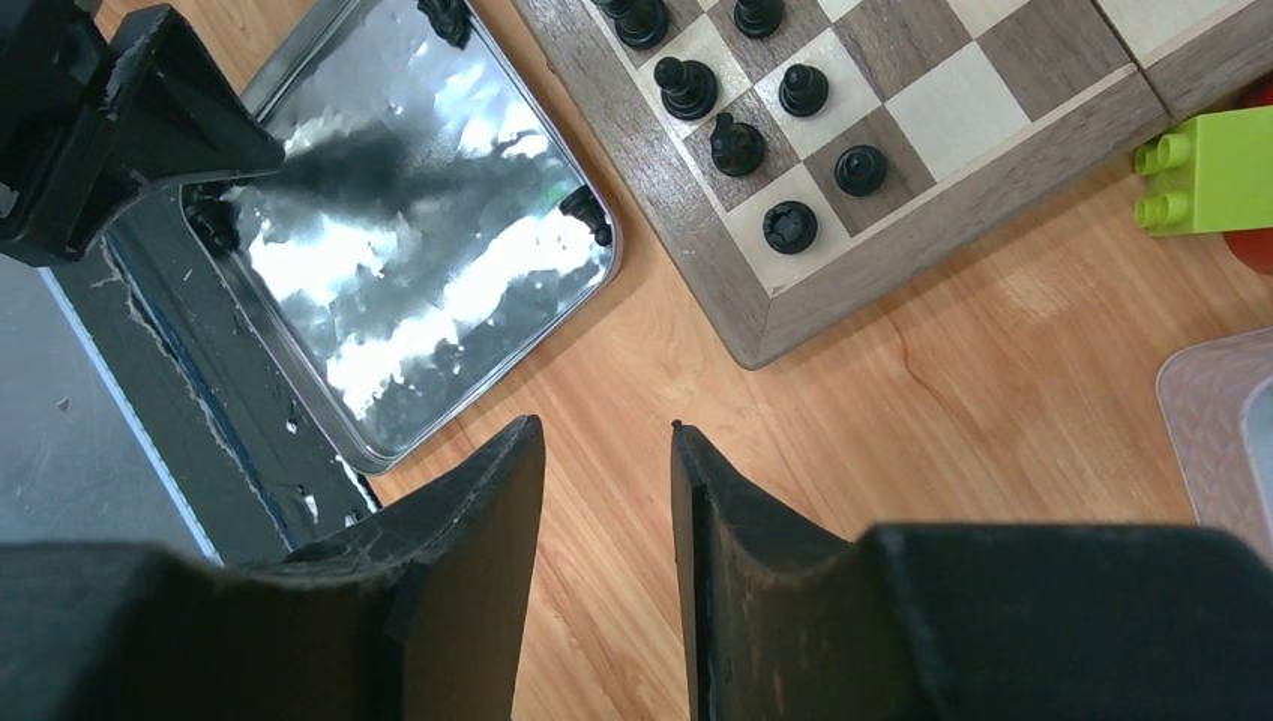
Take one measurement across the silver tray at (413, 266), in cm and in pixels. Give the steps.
Actual size ≈ 18.9 cm
Opposite edges: (279, 50), (503, 373)
Size in the image = √((503 - 279)² + (373 - 50)²) = 393 px
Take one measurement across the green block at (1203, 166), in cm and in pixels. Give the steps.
Actual size ≈ 3.1 cm
Opposite edges: (1203, 114), (1203, 232)
Size in the image = 232 - 114 = 118 px
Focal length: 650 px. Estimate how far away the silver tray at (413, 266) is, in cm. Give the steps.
Depth = focal length × actual size / size in the image = 650 × 18.9 / 393 = 31.3 cm
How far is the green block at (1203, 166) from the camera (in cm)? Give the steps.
Depth = focal length × actual size / size in the image = 650 × 3.1 / 118 = 17.1 cm
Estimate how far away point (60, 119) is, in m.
0.20
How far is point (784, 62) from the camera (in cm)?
21.2
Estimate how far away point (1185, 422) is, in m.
0.20
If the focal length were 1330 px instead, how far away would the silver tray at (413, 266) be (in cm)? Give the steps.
Depth = focal length × actual size / size in the image = 1330 × 18.9 / 393 = 64.0 cm
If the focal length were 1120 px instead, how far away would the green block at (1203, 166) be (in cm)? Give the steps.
Depth = focal length × actual size / size in the image = 1120 × 3.1 / 118 = 29.4 cm
